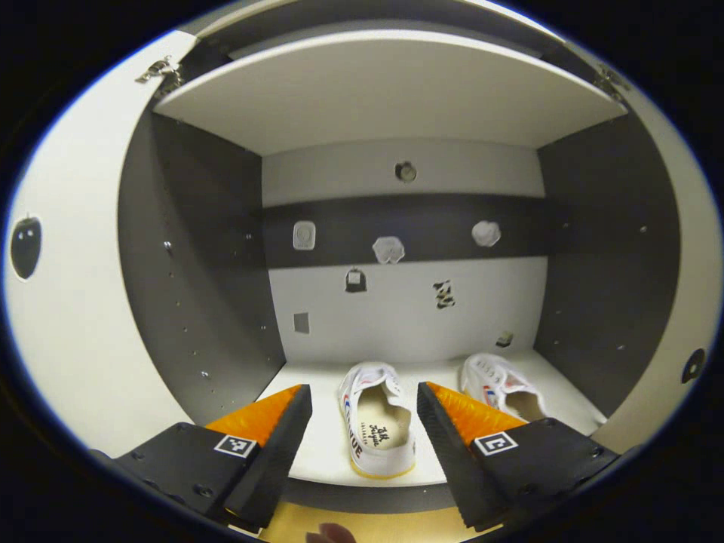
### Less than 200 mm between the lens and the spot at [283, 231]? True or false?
false

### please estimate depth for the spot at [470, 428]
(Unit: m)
Maybe 0.078 m.

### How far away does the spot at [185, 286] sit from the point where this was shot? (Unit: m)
Looks like 0.195 m.

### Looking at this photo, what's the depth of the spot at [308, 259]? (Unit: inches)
That's 14.8 in.

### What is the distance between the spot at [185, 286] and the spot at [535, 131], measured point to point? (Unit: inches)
About 19.9 in apart.

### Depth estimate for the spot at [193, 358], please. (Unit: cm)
It's roughly 18.8 cm from the lens.

